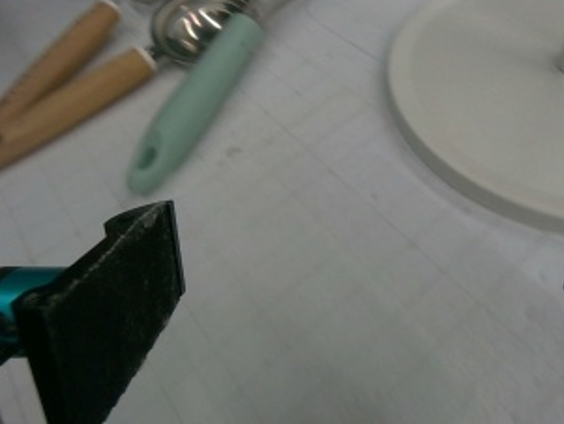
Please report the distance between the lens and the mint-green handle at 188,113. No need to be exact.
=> 22 cm
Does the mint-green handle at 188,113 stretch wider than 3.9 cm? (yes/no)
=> no
